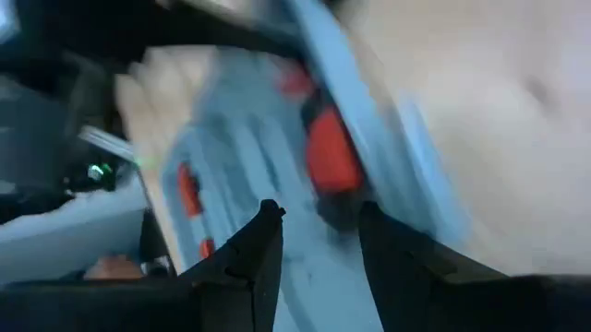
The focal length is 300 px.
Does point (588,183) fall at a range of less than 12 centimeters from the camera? yes
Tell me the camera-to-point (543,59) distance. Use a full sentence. Looking through the camera, point (543,59) is about 8.2 centimeters away.
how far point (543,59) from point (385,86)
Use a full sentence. Measured in 3D, the distance from point (543,59) to point (385,86) is 5.1 centimeters.
